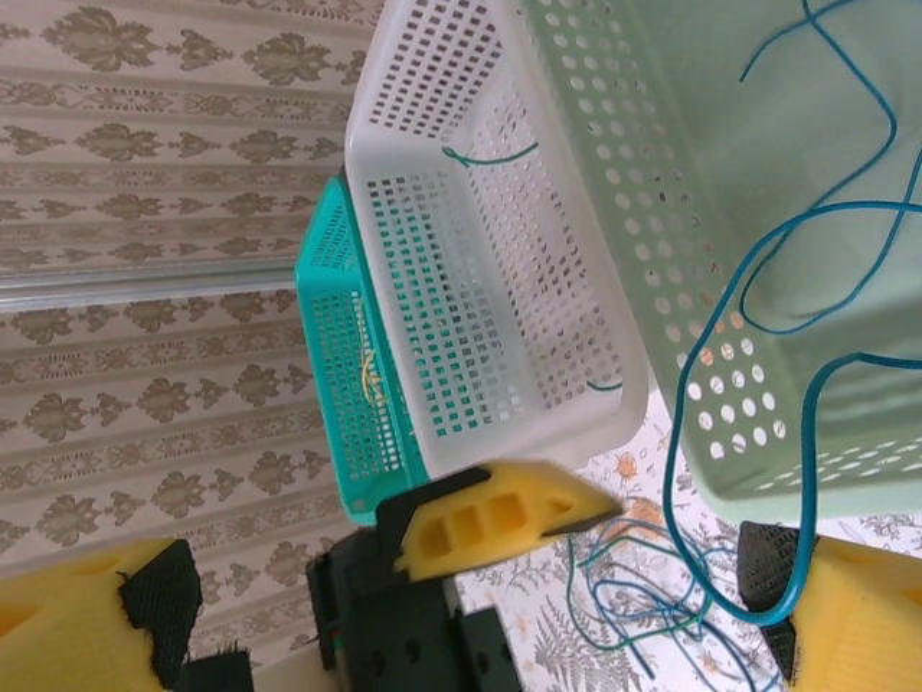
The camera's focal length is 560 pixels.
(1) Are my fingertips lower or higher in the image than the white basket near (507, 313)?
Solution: In the image, the fingertips appear lower than the white basket near (507, 313).
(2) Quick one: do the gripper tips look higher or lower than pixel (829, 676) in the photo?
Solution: In the photo, the gripper tips appear higher than pixel (829, 676).
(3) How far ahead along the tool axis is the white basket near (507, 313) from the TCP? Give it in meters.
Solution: I'd say 0.401 meters.
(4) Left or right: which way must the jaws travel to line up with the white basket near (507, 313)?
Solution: Looks like right.
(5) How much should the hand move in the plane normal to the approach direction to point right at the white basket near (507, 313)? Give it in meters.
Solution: The gripper should go 0.040 meters right and 0.116 meters down.
